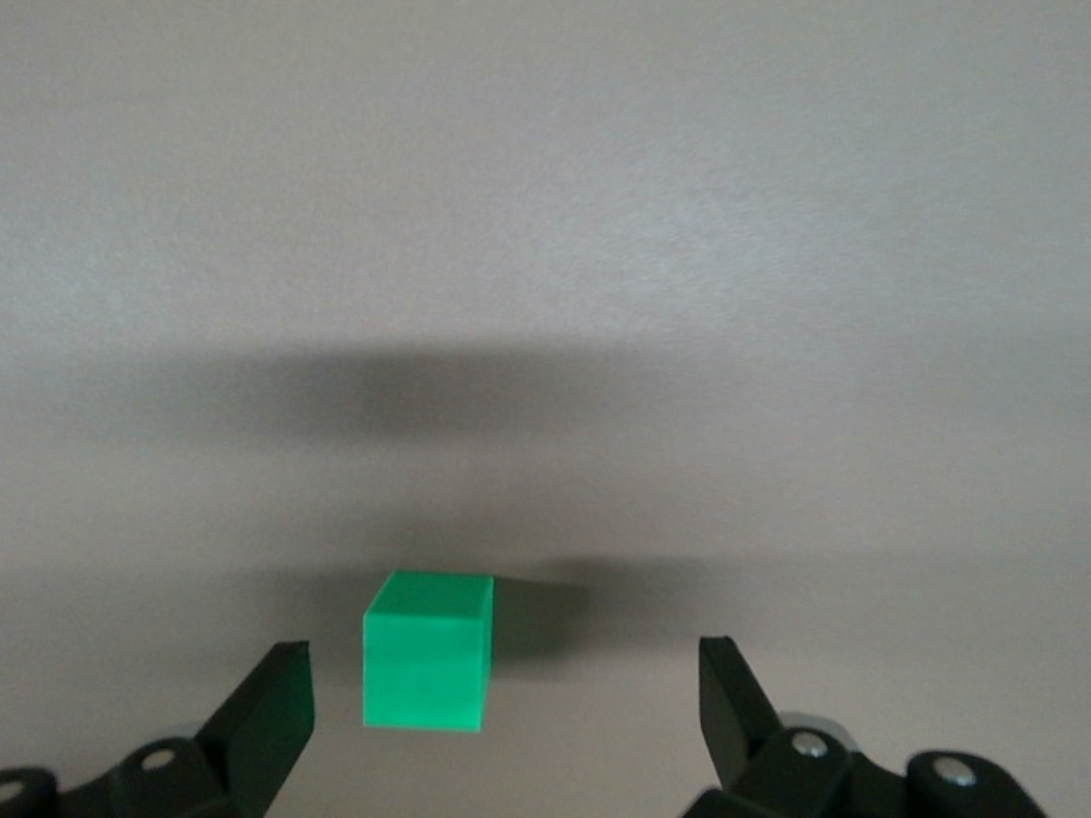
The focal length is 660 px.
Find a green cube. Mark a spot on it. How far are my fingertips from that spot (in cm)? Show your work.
Where the fingertips would meet: pixel (506, 651), depth ≈ 16.4 cm
Green cube: pixel (430, 621), depth ≈ 19.1 cm
Forward = object depth - fingertip depth = 19.1 - 16.4 = 2.7 cm
Right of the fingertips ≈ -2.4 cm
Down from the fingertips ≈ 0.1 cm
Total distance = √(forward² + right² + down²) = √(2.7² + (-2.4)² + 0.1²) = 3.6 cm
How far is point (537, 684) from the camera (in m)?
0.225
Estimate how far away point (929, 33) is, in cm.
19.4
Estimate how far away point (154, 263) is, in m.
0.206
